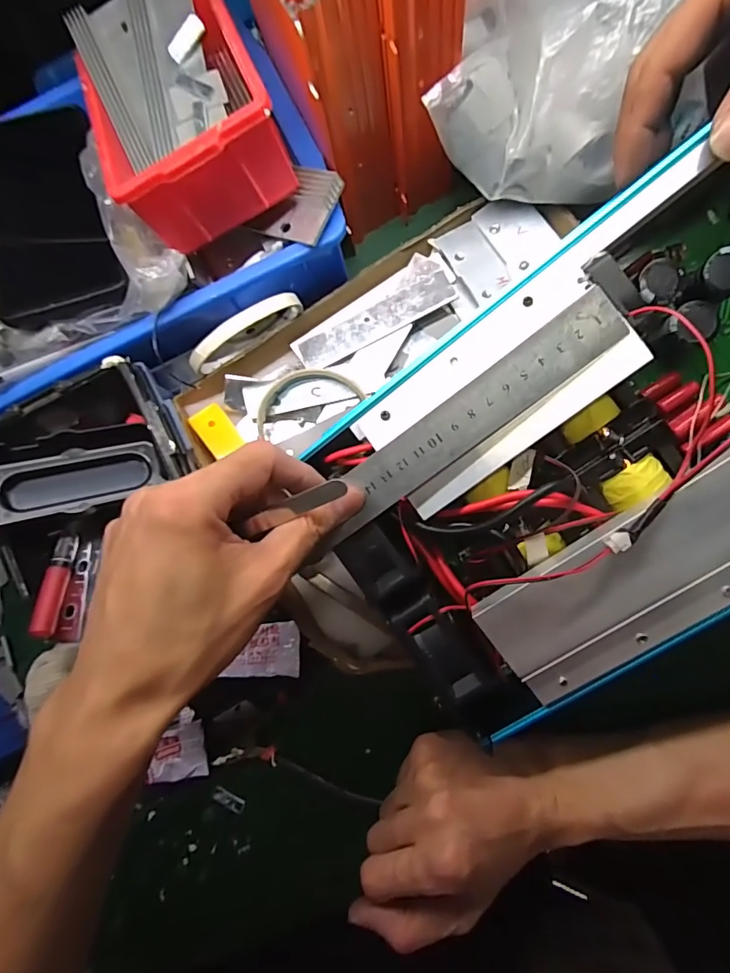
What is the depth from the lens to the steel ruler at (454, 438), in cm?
22.5
